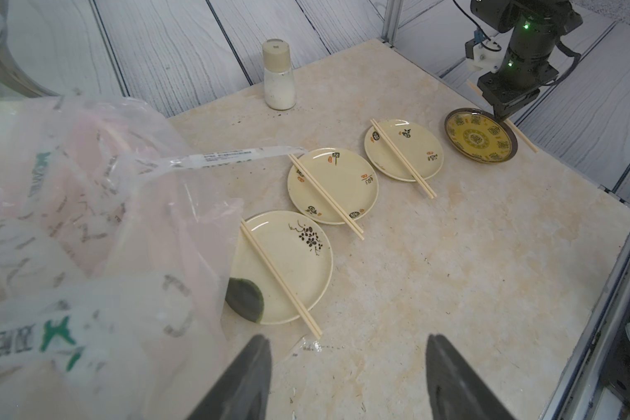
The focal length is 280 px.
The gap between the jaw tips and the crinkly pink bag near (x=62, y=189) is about 0.169m.
